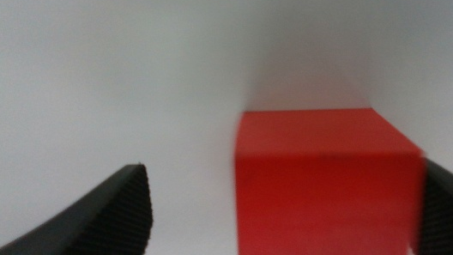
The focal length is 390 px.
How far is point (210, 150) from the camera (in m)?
0.16
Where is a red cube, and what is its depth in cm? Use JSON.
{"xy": [330, 168], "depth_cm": 10.9}
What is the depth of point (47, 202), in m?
0.16
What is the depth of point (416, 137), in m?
0.16
